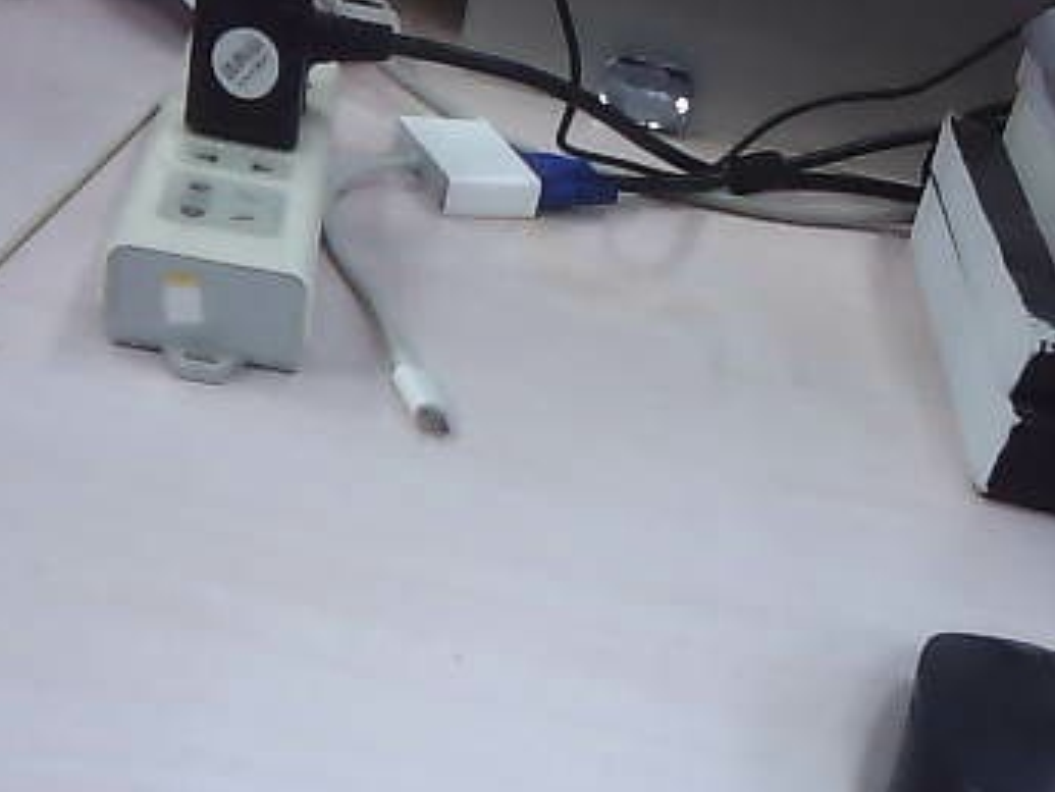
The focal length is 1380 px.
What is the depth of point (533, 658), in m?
0.331
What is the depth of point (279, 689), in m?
0.304
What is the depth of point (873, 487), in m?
0.429
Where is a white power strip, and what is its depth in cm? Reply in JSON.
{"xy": [212, 258], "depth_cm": 38.3}
